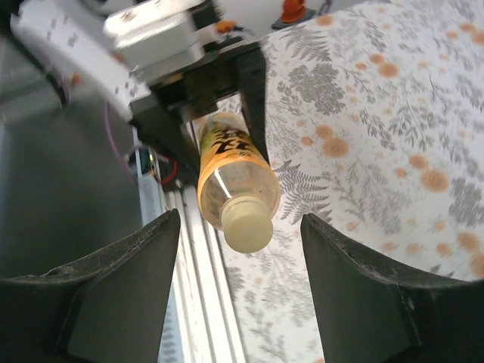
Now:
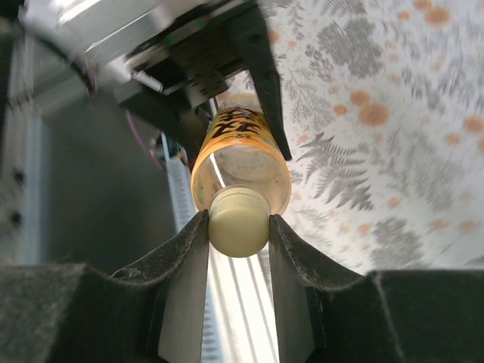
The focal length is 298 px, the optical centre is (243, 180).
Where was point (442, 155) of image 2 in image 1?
[392, 186]
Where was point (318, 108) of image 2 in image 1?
[287, 138]
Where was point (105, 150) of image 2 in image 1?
[74, 162]
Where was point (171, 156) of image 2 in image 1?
[143, 173]
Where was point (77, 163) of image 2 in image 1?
[42, 174]
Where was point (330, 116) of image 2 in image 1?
[297, 146]
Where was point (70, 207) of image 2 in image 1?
[29, 219]
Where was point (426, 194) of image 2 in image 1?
[379, 220]
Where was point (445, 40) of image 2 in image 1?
[395, 90]
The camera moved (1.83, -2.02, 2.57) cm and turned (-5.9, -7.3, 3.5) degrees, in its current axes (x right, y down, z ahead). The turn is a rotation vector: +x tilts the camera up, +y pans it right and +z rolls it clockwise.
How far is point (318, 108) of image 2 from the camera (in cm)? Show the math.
Same point in image 1: (287, 138)
Lens distortion: small
With the camera's turn undone = (287, 138) rotated by (5.9, 7.3, -3.5) degrees = (324, 101)
Shift in y = 101 - 108 = -7 px, too small to triangulate
Depth by eye ~ 53.6 cm
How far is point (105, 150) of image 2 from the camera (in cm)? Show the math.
Same point in image 1: (74, 162)
Lens distortion: small
With the camera's turn undone = (74, 162) rotated by (5.9, 7.3, -3.5) degrees = (118, 142)
Shift in x = 118 - 105 = 13 px
Pixels from centre = 118 - 243 = -125 px
Depth = (focal length * move right - pixels from centre * move ahead) / shift = (298 * 1.83 - (-125) * 2.57) / 13 = (545.34 - (-321.25)) / 13 = 866.59 / 13 = 66.7 cm
